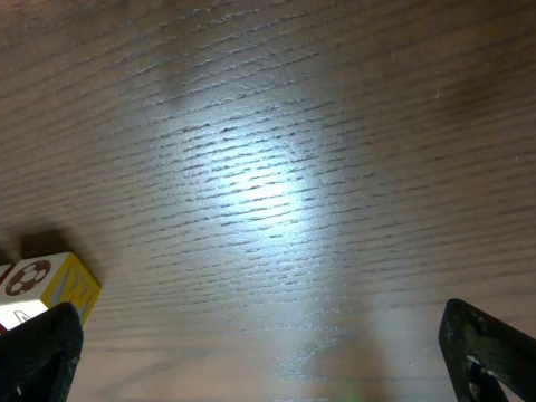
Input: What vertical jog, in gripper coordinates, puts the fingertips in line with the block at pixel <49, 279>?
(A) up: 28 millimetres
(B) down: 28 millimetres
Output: (B)
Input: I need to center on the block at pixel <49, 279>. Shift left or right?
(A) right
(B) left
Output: (B)
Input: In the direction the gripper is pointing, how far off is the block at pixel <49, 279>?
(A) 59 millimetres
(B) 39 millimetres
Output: (A)
